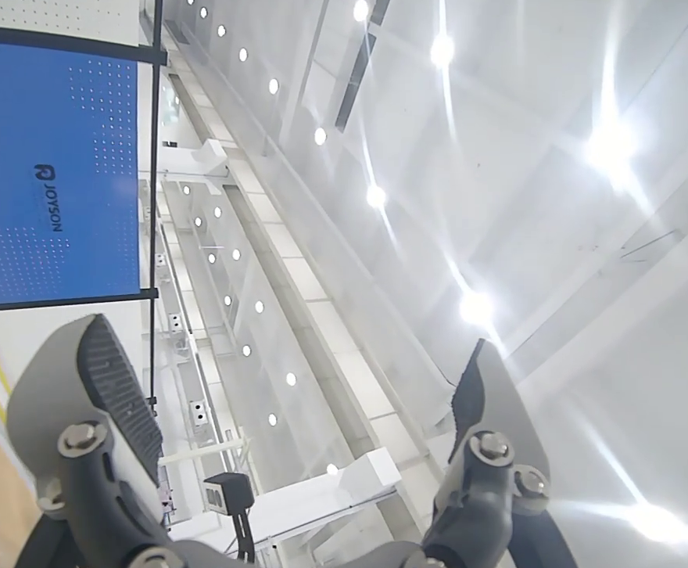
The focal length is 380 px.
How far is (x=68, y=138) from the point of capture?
1.68 m

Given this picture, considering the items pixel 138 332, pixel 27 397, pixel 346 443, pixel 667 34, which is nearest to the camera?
pixel 27 397

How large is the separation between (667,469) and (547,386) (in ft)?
4.24

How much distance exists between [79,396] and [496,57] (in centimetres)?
522.1

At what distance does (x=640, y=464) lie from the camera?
3.68 m

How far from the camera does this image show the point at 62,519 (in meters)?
0.07

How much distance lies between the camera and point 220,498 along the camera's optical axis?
1.110 ft

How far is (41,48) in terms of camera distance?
1448 mm

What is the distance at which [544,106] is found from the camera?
409.2 centimetres

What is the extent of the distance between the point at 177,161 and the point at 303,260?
382.1cm

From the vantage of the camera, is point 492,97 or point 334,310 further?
point 334,310

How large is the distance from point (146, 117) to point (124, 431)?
215.4 cm

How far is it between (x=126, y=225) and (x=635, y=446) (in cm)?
485.4

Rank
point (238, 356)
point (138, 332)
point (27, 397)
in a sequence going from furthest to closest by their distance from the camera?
point (238, 356)
point (138, 332)
point (27, 397)

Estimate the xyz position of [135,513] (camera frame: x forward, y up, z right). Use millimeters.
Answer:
(64, -46, -41)

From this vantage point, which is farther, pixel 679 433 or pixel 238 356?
pixel 238 356

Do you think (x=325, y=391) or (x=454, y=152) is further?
(x=325, y=391)

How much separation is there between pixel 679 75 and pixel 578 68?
33.09 inches

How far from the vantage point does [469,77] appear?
4.61 meters

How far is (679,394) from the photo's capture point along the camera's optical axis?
343.4cm

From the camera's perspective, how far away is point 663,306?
350.5 centimetres

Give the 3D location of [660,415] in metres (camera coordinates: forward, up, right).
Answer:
(3.553, -1.215, 2.951)

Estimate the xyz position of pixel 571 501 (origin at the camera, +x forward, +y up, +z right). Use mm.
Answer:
(4186, -2456, 2588)
